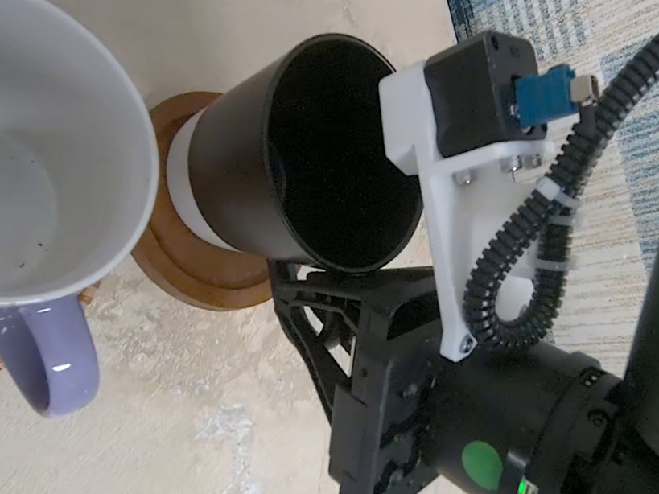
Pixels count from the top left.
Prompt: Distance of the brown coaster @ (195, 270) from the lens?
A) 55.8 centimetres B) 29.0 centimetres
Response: B

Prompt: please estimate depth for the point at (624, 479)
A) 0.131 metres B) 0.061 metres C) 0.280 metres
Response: A

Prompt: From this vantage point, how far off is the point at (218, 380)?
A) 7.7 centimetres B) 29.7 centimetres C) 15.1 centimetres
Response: B

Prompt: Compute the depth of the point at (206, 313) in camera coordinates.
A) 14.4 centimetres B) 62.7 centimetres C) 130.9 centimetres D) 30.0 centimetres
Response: D

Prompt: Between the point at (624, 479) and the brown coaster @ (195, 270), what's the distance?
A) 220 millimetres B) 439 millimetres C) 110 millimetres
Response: A

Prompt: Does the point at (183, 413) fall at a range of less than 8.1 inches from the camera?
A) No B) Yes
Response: A

